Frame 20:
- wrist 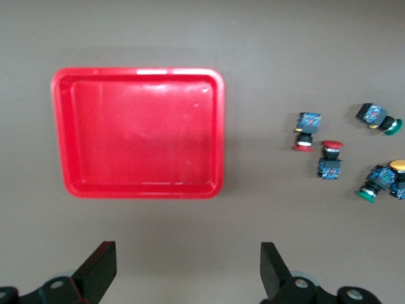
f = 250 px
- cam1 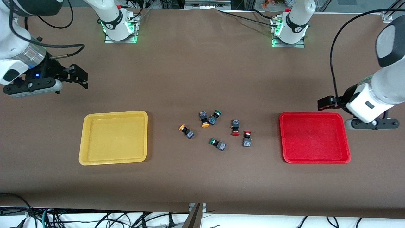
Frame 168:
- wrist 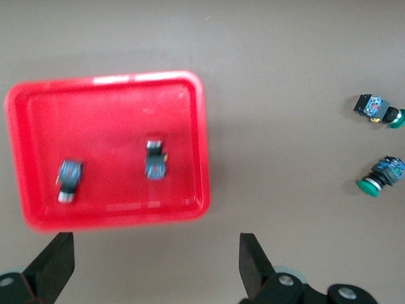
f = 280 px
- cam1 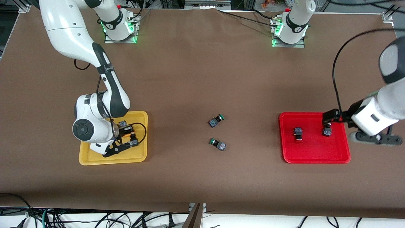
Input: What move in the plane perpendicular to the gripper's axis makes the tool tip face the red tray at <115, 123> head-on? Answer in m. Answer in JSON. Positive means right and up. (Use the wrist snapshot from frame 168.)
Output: {"right_m": -0.098, "up_m": 0.049}
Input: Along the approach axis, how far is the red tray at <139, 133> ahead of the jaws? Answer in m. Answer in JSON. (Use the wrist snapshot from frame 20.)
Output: {"value_m": 0.361}
